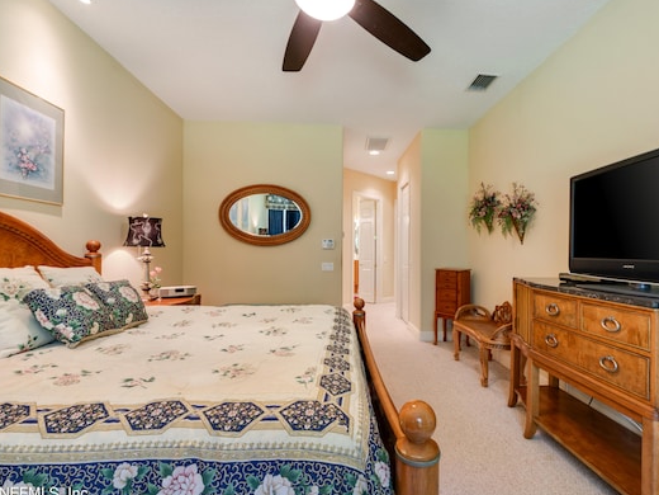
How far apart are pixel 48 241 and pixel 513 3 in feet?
10.8

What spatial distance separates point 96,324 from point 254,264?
2.40m

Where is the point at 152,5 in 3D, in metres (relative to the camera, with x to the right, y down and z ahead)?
(-1.13, -1.57, 2.15)

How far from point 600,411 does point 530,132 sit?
2.23 m

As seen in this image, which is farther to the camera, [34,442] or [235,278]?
[235,278]

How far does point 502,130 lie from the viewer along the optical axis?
124 inches

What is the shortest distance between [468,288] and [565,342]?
220 centimetres

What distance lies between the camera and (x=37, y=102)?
6.89ft

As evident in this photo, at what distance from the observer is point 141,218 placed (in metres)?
2.83

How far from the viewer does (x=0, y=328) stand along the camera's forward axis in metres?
1.40

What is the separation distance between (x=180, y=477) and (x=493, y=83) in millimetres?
3508

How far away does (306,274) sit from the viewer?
156 inches

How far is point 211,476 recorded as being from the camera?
0.78m

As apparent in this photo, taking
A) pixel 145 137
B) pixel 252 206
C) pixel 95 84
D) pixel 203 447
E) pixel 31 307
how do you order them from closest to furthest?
pixel 203 447 → pixel 31 307 → pixel 95 84 → pixel 145 137 → pixel 252 206

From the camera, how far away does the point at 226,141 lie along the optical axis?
3996mm

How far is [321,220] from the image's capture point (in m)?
3.96

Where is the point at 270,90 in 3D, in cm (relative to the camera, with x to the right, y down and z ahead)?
(-56, -155, 316)

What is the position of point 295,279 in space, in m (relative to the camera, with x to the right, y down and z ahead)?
(-0.39, 0.40, 3.97)

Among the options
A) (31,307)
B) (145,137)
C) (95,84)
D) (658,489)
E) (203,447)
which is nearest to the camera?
(203,447)

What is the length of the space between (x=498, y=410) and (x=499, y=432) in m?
0.30

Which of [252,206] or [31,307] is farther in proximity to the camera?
[252,206]

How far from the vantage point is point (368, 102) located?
3293 millimetres
